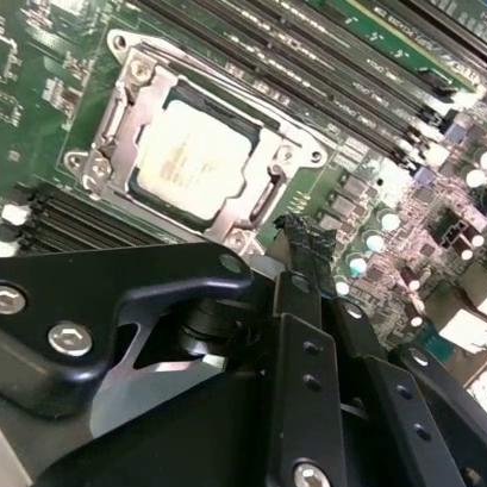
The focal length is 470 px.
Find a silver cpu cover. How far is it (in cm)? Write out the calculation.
Location: (218, 172)
Edge pixels: (155, 224), (229, 74)
Apparent size = sqrt((229 - 155)^2 + (224 - 74)^2) = 167 px
Physical size ≈ 7.5 cm
Distance from the camera = focal length * physical size / apparent size = 470 * 7.5 / 167 = 21.1 cm
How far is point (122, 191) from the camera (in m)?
0.213
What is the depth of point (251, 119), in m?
0.197
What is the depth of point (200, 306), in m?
0.106
